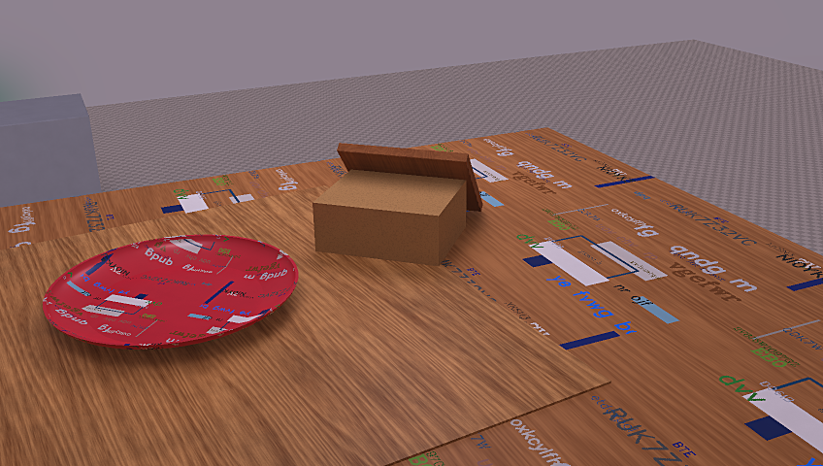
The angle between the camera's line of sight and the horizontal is 23 deg.
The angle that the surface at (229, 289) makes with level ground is 0 deg.
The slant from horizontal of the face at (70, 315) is 24 deg.
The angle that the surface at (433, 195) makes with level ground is 0 deg.
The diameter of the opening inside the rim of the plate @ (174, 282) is 7.9 in.
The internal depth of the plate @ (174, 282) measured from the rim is 0.7 in.
